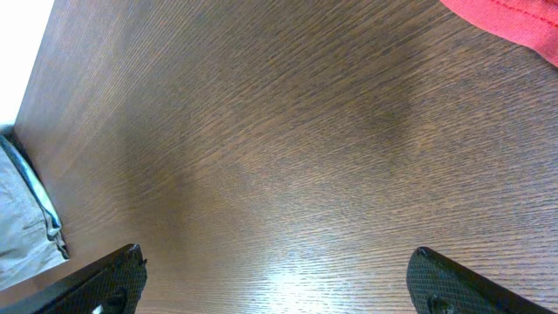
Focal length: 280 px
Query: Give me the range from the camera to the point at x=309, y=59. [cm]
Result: 16.2 cm.
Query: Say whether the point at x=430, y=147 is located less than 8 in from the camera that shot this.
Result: Yes.
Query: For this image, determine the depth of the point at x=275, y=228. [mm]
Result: 210 mm.
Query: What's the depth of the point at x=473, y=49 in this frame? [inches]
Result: 4.7 in.
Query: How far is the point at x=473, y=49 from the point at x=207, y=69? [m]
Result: 0.166 m.
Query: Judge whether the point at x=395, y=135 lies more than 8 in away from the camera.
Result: No.
